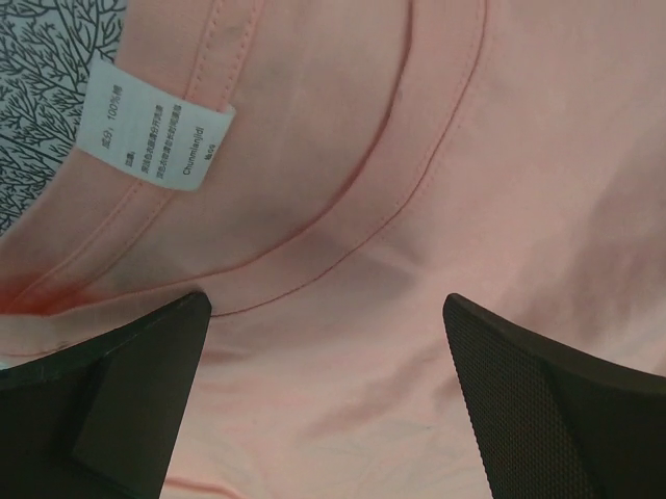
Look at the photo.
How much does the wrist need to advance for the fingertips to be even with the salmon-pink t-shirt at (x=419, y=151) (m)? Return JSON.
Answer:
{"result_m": 0.03}
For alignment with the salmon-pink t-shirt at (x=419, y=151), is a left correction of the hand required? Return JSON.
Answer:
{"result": false}
